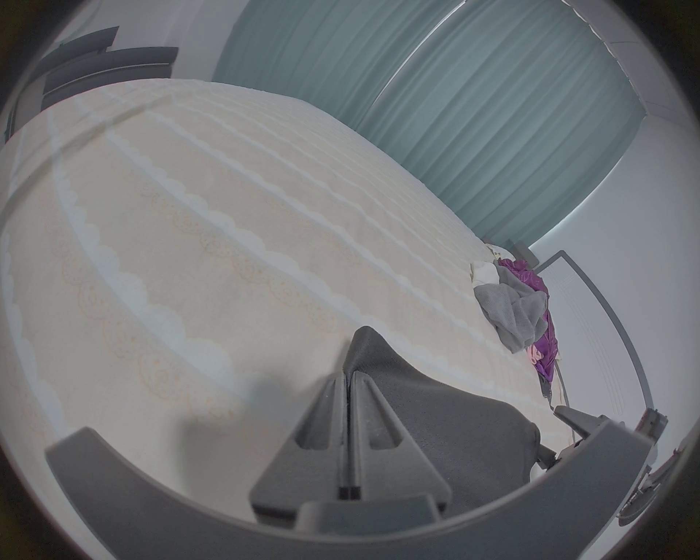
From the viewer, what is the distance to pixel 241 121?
0.23 metres

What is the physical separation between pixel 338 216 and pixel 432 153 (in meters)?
1.36

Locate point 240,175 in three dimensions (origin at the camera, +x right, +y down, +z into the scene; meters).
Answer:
(-0.108, -0.104, 0.157)

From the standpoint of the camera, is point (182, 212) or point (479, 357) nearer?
point (182, 212)

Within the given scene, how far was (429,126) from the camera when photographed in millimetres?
1003

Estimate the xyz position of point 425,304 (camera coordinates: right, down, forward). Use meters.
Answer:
(0.085, 0.027, 0.203)

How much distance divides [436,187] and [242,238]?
1502 millimetres

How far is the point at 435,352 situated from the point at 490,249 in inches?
51.92

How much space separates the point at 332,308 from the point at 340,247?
6.7cm

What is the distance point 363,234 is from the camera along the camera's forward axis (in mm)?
214

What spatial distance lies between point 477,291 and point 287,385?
1.246 feet

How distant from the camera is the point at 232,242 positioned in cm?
11.4

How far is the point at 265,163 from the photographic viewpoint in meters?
0.19

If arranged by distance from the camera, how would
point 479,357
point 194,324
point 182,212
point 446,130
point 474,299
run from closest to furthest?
1. point 194,324
2. point 182,212
3. point 479,357
4. point 474,299
5. point 446,130

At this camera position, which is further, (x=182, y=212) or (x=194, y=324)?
(x=182, y=212)

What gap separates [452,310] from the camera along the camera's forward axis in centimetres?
23.4

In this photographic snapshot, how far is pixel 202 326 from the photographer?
0.257 ft

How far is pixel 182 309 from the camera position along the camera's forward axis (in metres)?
0.08

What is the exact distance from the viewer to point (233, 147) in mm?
180

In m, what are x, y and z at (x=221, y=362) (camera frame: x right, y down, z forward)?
(-0.061, 0.039, 0.075)

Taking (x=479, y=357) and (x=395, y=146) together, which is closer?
(x=479, y=357)

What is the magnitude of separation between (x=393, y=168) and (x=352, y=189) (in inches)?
20.63

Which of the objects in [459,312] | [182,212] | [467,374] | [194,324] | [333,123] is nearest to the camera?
[194,324]
